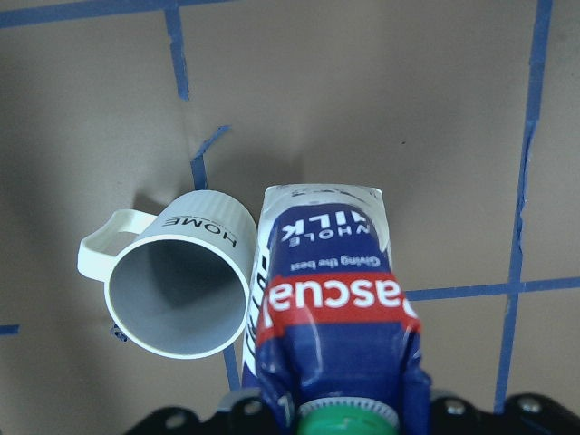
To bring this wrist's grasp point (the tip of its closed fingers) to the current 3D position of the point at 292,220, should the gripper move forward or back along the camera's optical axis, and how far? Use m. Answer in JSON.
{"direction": "forward", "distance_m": 0.030}

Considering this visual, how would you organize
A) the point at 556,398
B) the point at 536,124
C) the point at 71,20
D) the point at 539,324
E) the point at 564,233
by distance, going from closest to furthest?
the point at 71,20 → the point at 536,124 → the point at 564,233 → the point at 539,324 → the point at 556,398

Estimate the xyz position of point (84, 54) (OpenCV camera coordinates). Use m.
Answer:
(-0.141, -0.111, 0.286)

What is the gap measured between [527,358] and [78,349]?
398 mm

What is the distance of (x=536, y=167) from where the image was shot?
314 mm

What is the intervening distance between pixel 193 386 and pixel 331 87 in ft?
0.941

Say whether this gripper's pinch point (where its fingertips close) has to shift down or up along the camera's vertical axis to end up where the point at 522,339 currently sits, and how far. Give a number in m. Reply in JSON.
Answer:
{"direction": "down", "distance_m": 0.049}

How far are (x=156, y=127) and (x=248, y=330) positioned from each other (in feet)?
0.572

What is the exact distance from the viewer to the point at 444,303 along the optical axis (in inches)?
13.92

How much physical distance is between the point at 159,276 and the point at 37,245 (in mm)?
115

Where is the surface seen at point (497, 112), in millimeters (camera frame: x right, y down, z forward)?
(146, -75, 300)

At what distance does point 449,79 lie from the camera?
0.292 metres

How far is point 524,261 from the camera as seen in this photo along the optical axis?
13.42 inches

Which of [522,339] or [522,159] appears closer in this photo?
[522,159]

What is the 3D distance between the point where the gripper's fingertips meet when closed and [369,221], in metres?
0.069

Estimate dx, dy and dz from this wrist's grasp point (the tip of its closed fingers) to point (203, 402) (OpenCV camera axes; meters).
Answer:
(-0.094, 0.115, 0.232)

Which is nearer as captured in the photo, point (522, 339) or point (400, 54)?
point (400, 54)

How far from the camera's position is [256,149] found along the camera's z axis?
0.309 m

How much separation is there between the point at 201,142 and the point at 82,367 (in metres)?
0.236

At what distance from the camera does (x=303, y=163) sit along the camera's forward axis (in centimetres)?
31.3

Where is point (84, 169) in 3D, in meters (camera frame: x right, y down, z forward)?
(-0.155, -0.036, 0.315)

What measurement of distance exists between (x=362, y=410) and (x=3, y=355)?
389 millimetres

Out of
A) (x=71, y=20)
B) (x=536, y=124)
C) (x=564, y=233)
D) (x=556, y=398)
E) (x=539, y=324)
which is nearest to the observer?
(x=71, y=20)

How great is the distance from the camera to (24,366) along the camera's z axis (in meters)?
0.378

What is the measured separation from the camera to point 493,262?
341 mm

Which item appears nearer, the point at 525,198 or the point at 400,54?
the point at 400,54

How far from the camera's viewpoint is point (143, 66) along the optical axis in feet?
0.949
